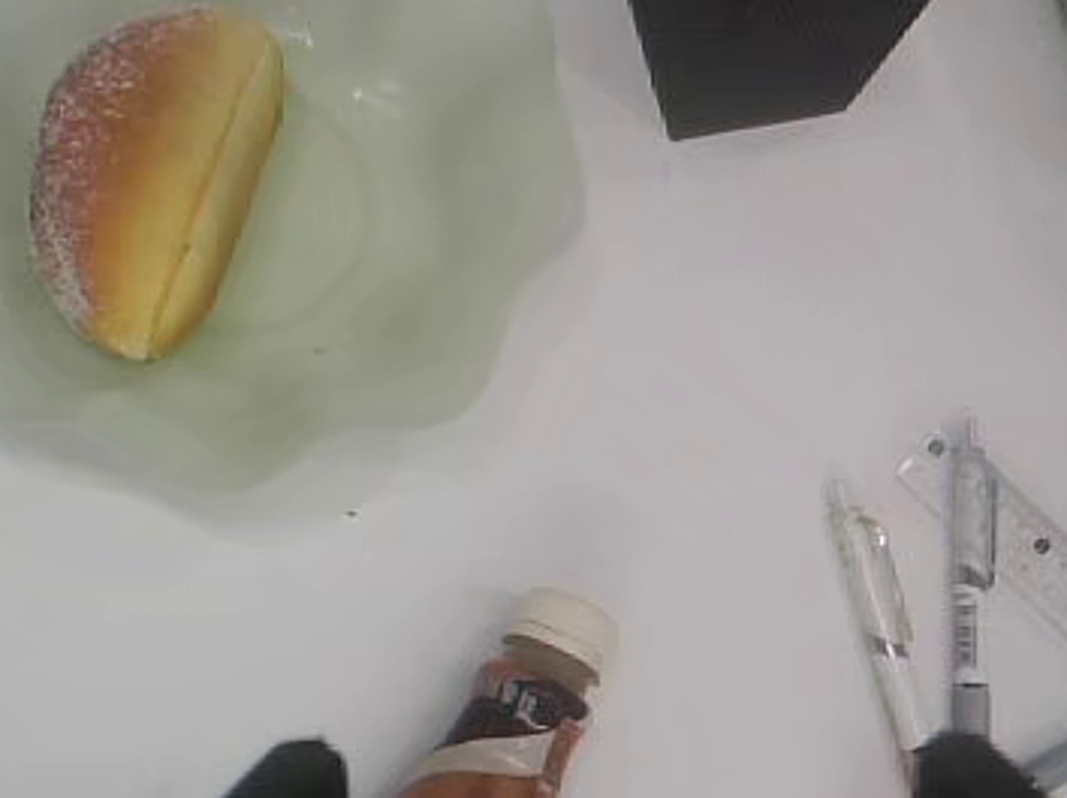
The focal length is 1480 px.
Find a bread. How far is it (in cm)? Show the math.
Location: (164, 112)
Edge pixels: (83, 336), (201, 7)
Apparent size = sqrt((201 - 83)**2 + (336 - 7)**2) = 350 px
True size ~ 10.8 cm
Distance = focal length * true size / apparent size = 1480 * 10.8 / 350 = 45.7 cm
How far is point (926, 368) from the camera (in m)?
0.536
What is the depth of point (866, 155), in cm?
55.3
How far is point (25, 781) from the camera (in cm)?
43.9
